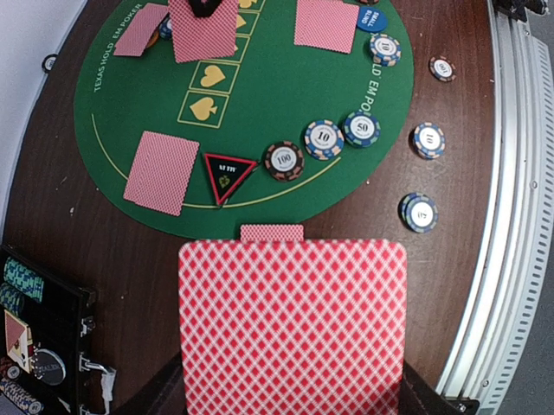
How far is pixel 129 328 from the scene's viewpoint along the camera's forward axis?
31.5 cm

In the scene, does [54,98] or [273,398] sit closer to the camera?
[273,398]

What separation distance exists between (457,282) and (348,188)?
17.4 cm

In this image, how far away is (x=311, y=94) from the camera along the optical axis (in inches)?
12.45

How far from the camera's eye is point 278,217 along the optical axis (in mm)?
310

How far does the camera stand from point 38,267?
0.300 meters

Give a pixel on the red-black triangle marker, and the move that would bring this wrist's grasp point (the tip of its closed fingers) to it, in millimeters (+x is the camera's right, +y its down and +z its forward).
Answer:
(228, 172), offset (-61, -100, 212)

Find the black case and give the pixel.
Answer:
(43,346)

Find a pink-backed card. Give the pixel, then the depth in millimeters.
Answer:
[293,323], 73 millimeters

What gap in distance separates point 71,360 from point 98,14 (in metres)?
0.562

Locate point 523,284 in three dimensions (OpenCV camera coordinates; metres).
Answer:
(0.314, 0.089, 0.287)

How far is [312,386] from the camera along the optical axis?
0.231 feet

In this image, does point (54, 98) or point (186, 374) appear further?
point (54, 98)

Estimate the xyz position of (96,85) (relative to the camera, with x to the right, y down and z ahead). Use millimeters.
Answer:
(-275, -192, 335)

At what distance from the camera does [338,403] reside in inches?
2.73

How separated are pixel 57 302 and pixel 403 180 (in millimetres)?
461

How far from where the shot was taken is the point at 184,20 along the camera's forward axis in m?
0.212

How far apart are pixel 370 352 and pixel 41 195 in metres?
0.474

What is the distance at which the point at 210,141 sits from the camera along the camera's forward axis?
1.047 ft
